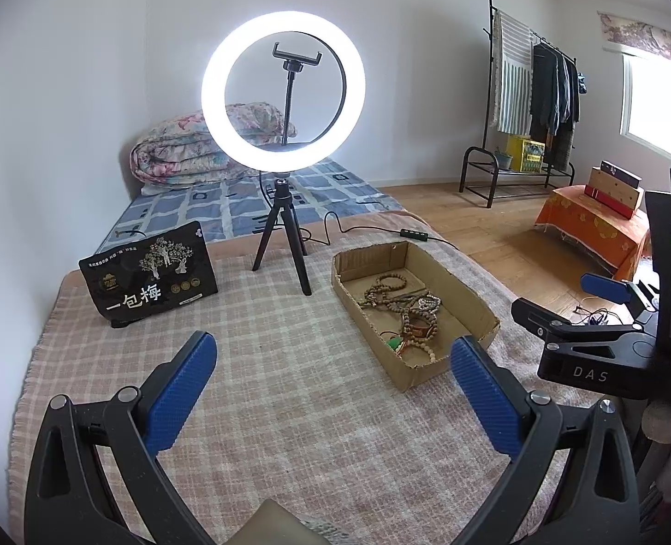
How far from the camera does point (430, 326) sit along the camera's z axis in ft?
1.34

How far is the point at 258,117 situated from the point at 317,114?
2.207 ft

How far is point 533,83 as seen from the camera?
144.2cm

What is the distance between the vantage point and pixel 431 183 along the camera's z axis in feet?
7.00

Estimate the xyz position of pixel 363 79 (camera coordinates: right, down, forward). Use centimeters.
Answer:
(4.7, -30.9, 38.2)

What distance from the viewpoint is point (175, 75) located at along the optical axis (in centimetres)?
111.8

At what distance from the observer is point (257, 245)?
0.65 metres

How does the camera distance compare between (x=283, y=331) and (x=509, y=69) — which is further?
(x=509, y=69)

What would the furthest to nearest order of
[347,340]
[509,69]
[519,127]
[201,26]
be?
1. [519,127]
2. [509,69]
3. [201,26]
4. [347,340]

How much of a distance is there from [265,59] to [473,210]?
161.8cm

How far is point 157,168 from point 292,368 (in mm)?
1066

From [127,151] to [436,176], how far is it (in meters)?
2.14

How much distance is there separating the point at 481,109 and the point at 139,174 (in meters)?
2.46

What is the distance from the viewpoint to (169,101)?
1190 millimetres

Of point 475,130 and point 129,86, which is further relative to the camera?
point 475,130

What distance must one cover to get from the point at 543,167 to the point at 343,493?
9.980ft

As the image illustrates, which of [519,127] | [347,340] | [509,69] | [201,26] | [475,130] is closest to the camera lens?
[347,340]

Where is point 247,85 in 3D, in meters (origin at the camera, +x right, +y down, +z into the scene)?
(-0.503, -1.064, 1.321)

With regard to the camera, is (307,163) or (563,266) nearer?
(307,163)

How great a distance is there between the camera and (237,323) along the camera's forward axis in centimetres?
44.0

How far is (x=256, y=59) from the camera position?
1247 millimetres

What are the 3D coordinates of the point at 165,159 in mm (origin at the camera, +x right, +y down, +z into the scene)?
(-713, -465, 969)

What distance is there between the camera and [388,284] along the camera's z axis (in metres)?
0.52
